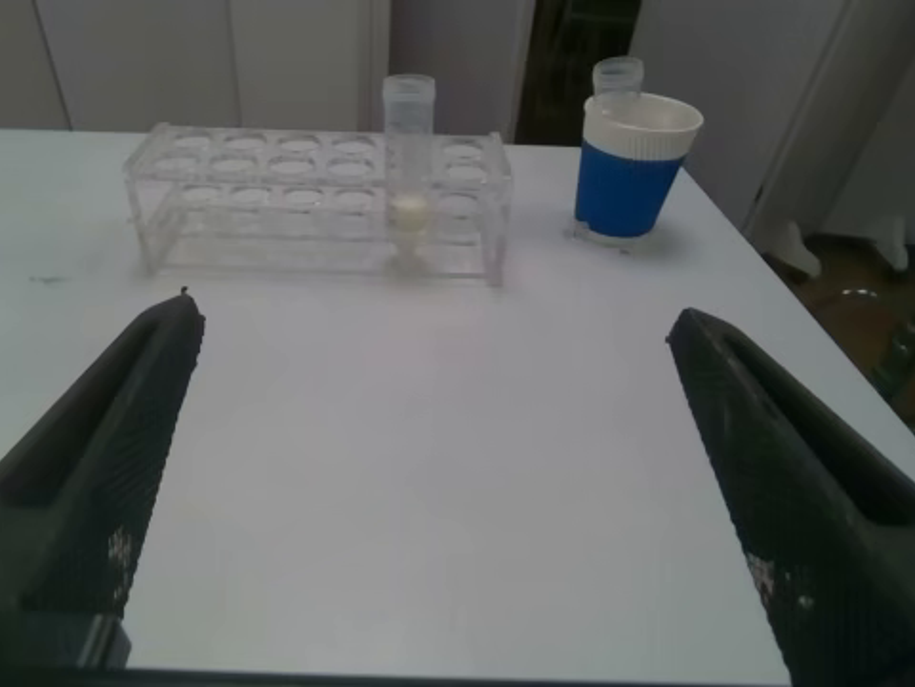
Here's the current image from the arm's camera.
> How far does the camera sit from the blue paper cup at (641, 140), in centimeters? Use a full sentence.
Along the camera's viewing axis, the blue paper cup at (641, 140) is 39.7 centimeters out.
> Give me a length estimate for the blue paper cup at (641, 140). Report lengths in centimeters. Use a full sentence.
The longest side of the blue paper cup at (641, 140) is approximately 10.1 centimeters.
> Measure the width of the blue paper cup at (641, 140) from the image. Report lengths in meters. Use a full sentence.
Edge to edge, the blue paper cup at (641, 140) spans 0.061 meters.
